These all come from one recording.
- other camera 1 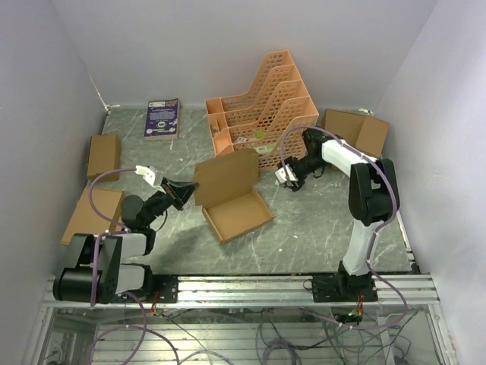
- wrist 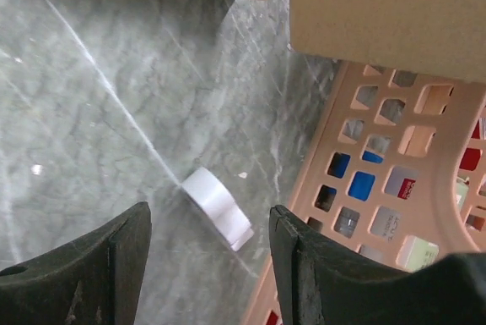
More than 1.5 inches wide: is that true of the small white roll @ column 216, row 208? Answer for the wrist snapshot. no
